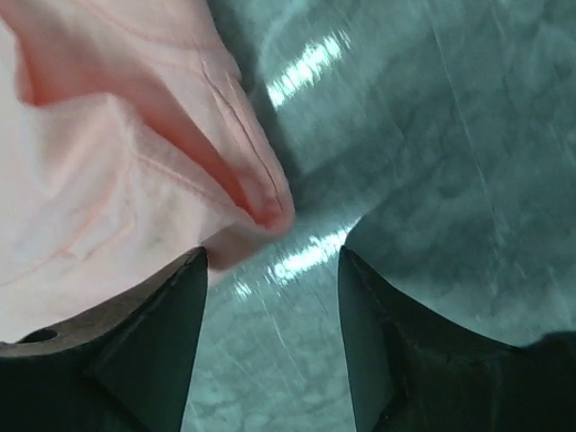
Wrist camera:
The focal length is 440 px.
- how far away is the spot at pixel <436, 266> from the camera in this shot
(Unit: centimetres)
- Roughly 13.9 centimetres
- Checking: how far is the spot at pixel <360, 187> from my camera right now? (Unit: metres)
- Roughly 0.137 metres
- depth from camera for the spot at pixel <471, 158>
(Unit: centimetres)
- Roughly 12.0 centimetres
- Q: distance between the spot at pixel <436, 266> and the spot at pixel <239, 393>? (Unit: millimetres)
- Roughly 121 millimetres
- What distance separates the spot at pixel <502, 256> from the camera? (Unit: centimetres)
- Roughly 12.9 centimetres
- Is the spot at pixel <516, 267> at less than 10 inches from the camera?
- Yes
